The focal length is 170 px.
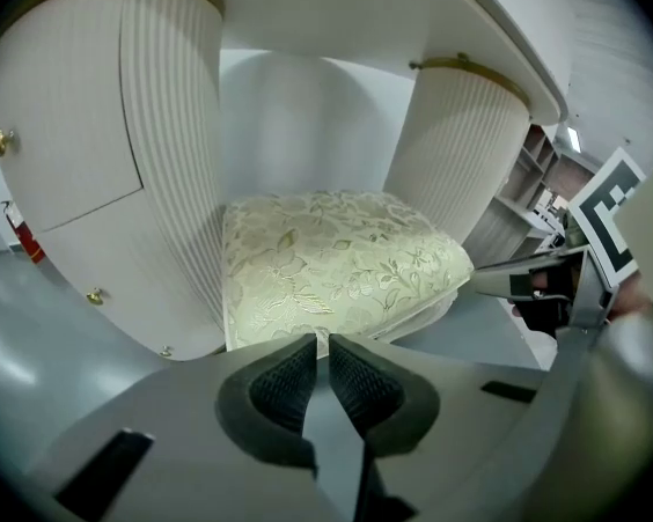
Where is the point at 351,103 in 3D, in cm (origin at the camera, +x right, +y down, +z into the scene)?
(9.5, -56.7, 49.1)

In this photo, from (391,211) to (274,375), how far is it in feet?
0.862

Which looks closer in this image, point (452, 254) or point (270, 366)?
point (270, 366)

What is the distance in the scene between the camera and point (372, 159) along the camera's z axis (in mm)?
691

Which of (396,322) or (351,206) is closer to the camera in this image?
(396,322)

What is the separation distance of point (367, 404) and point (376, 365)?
1.03 inches

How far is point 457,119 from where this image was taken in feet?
0.714

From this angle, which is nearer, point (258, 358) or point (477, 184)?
point (258, 358)

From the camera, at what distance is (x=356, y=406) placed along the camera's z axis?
0.083m

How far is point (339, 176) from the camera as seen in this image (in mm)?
705

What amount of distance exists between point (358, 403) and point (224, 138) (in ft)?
2.219

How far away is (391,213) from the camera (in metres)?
0.254

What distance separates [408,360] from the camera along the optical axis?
0.074 meters

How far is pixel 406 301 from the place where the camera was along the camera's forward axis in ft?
0.538

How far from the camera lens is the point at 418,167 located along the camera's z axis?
330mm

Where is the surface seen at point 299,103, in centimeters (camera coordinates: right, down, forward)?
(-8.5, -51.1, 44.0)

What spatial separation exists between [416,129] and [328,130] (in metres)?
0.369
